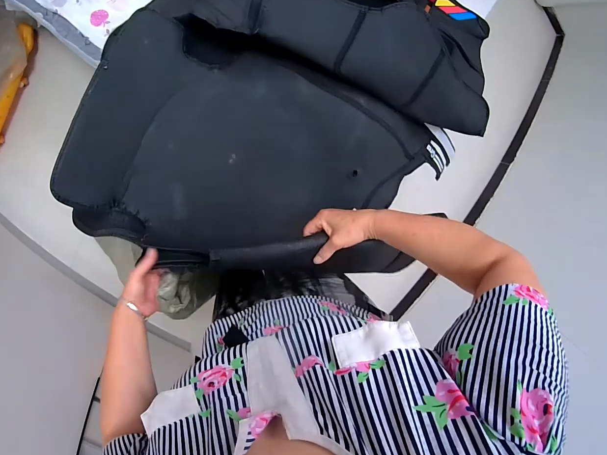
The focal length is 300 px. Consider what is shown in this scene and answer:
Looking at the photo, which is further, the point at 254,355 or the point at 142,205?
the point at 142,205

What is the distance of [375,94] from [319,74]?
0.498ft

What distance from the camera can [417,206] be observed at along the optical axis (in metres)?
1.78

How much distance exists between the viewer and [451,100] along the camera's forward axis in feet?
2.27

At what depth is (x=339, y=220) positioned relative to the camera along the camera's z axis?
47.8 centimetres

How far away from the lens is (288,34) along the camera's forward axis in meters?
0.55

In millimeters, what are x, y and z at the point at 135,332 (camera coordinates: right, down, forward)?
(-259, 169, 399)

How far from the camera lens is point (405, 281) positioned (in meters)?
1.98

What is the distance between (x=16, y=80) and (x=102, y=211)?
3.318 feet

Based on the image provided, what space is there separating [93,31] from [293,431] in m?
0.88

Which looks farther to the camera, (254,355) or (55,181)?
(55,181)

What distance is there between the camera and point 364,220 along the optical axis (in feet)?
1.50

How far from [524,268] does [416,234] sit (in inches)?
6.49

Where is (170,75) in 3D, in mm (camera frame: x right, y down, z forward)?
(-276, -320, 533)

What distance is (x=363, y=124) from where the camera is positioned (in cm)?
70.3

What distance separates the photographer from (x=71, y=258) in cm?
124.0

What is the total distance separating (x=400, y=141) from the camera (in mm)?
777

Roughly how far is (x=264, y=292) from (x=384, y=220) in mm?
390

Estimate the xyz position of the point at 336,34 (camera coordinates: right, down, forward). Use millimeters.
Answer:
(82, -417, 557)

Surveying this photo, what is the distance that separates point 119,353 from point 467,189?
1.88m

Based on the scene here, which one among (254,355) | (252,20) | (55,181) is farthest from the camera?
(252,20)

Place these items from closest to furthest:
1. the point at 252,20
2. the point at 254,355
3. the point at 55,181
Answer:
the point at 254,355 → the point at 55,181 → the point at 252,20
